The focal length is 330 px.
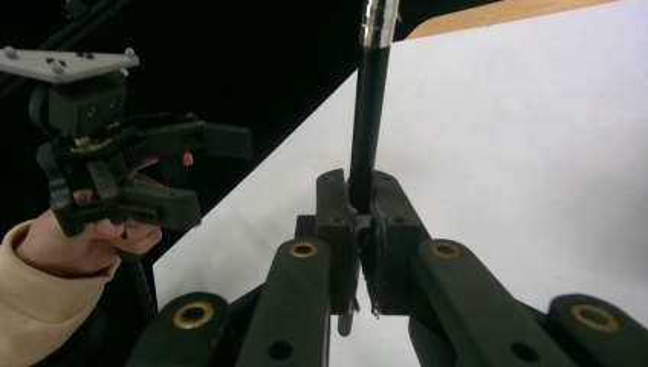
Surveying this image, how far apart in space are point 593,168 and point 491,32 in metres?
0.228

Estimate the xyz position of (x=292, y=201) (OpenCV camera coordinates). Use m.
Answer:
(-0.031, 0.017, 0.350)

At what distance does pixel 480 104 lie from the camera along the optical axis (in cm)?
27.9

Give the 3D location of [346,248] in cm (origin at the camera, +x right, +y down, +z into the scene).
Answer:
(0.6, 1.5, 7.9)

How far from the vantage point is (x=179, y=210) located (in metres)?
0.196

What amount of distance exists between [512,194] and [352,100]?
0.271 meters

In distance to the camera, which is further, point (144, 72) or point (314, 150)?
point (144, 72)

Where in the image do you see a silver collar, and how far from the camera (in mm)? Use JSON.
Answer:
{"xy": [381, 19], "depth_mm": 74}

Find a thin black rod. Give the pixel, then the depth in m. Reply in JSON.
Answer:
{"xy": [369, 115], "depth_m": 0.083}

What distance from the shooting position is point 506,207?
7.87 inches

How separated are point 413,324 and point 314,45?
1288 millimetres

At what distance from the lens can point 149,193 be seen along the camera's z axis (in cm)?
19.9

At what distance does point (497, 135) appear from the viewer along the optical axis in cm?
24.4

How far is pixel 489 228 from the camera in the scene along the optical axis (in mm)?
196

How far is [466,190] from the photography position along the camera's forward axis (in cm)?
22.6

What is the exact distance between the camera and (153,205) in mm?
199

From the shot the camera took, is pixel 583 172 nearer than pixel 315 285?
No

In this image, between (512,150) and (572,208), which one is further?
(512,150)

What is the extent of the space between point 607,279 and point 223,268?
300 millimetres
